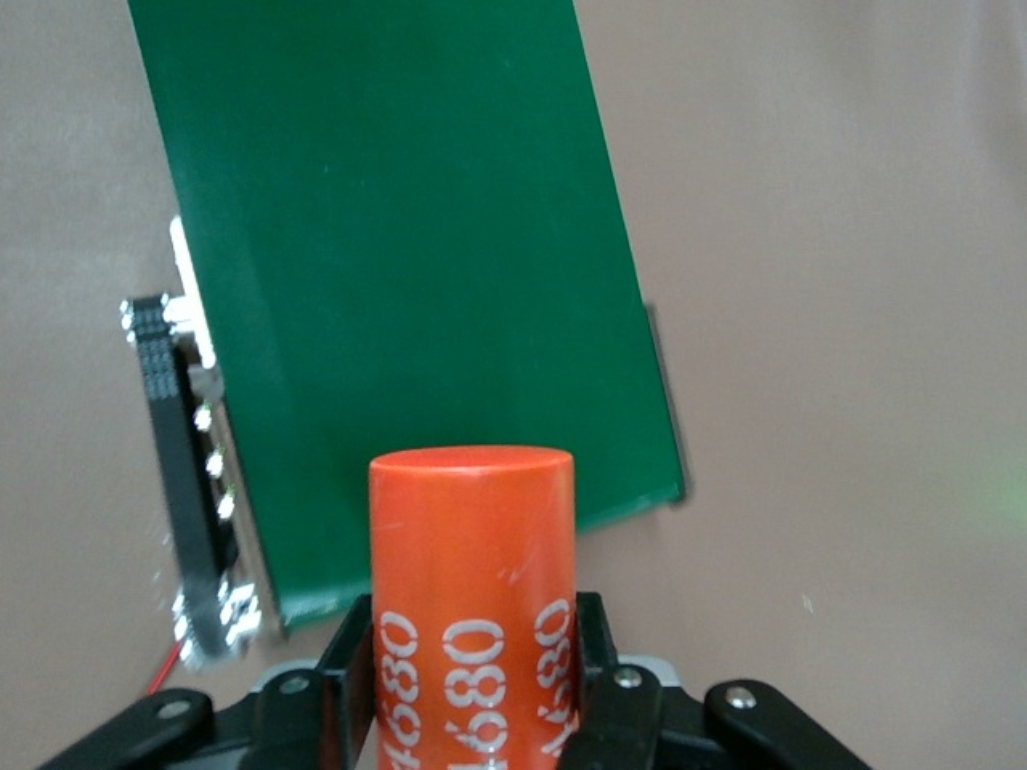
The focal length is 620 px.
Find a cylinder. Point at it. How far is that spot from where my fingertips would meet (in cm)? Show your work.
Where the fingertips would meet: at (479, 627), depth ≈ 16.4 cm
Cylinder: at (472, 522), depth ≈ 11.8 cm
Ahead = object depth - fingertip depth = 11.8 - 16.4 = -4.6 cm
Right of the fingertips ≈ 0.2 cm
Down from the fingertips ≈ -3.8 cm
Total distance = √(ahead² + right² + down²) = √((-4.6)² + 0.2² + (-3.8)²) = 6.0 cm
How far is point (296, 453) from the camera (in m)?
0.195
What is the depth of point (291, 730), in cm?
9.6
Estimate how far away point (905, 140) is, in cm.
38.3
